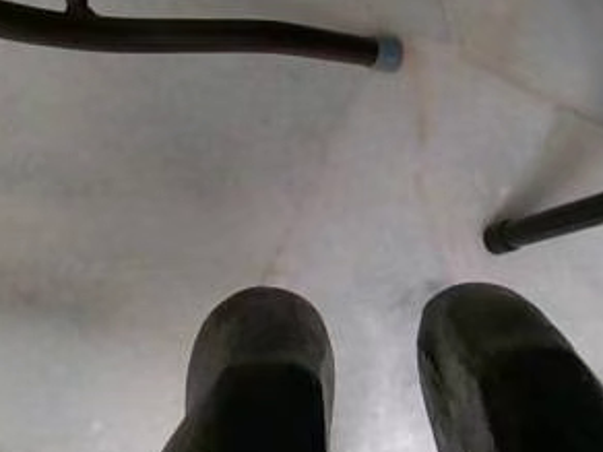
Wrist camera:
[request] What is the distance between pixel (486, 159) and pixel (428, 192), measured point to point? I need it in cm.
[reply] 5.2 centimeters.
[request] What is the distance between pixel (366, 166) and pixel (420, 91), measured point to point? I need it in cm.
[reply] 7.2 centimeters.
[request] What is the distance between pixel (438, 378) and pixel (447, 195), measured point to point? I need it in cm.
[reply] 57.6 centimeters.
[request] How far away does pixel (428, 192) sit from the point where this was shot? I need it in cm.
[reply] 65.6 centimeters.
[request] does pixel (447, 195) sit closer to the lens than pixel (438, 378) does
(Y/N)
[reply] N.
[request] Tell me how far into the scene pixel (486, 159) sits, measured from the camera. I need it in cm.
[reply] 65.6 centimeters.
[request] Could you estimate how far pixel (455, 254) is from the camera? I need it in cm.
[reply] 65.1 centimeters.
